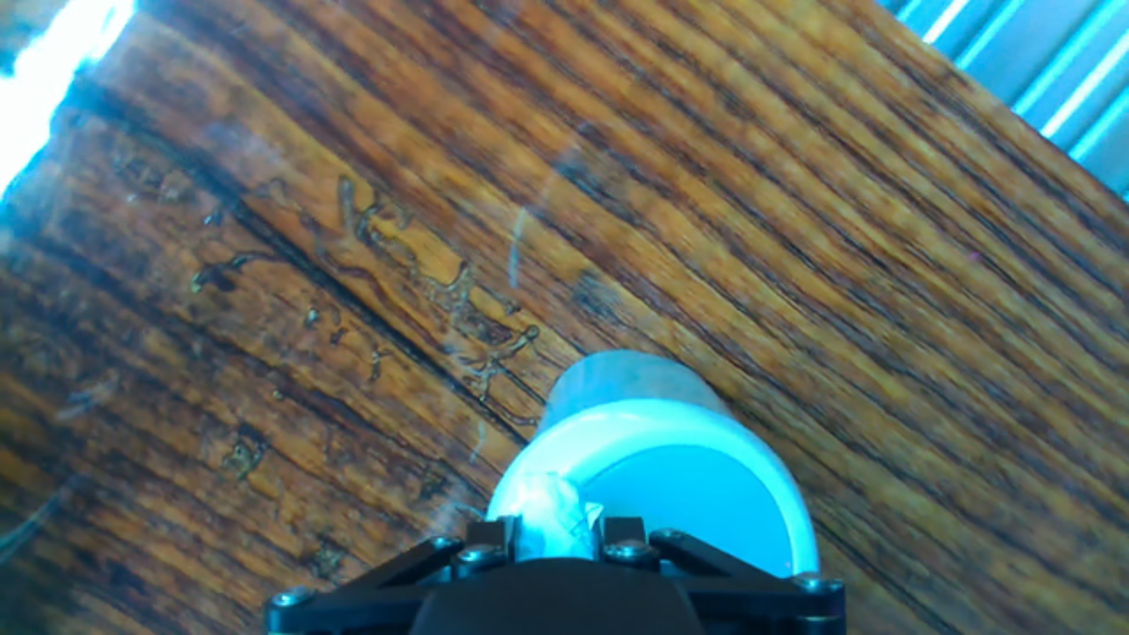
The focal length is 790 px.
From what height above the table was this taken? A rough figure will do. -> approx. 427 millimeters
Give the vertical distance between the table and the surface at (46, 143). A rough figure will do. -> approx. 0 millimeters
